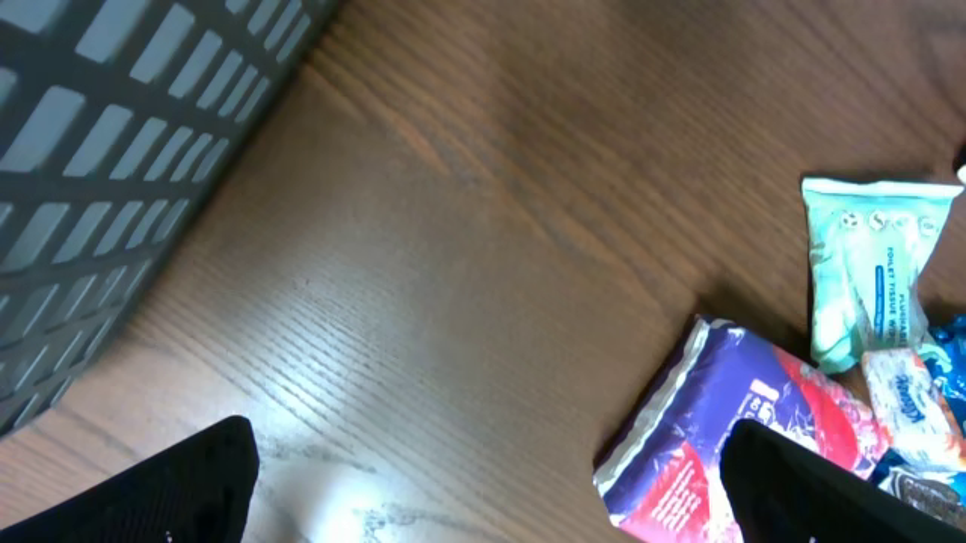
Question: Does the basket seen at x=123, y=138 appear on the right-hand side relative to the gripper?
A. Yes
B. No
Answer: B.

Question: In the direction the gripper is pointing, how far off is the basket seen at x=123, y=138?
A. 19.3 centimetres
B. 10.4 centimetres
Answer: B.

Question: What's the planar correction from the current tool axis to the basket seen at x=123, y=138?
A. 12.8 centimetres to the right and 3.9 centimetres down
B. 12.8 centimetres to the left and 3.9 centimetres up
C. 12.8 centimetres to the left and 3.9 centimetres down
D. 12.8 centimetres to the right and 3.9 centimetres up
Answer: B.

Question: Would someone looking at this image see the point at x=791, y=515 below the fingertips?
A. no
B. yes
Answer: B.

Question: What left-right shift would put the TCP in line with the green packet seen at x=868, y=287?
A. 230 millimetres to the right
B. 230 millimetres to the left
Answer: A.

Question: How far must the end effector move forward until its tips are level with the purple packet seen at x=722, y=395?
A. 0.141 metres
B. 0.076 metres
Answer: A.

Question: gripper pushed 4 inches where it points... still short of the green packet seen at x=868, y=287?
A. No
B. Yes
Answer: B.

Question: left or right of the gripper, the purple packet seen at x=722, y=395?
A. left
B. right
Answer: B.

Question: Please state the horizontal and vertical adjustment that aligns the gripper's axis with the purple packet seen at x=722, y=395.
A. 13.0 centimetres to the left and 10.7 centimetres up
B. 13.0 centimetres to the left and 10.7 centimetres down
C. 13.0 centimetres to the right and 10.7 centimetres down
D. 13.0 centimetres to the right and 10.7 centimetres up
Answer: C.

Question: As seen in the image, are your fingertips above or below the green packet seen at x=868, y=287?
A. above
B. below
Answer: B.

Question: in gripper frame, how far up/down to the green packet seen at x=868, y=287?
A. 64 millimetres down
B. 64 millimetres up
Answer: A.

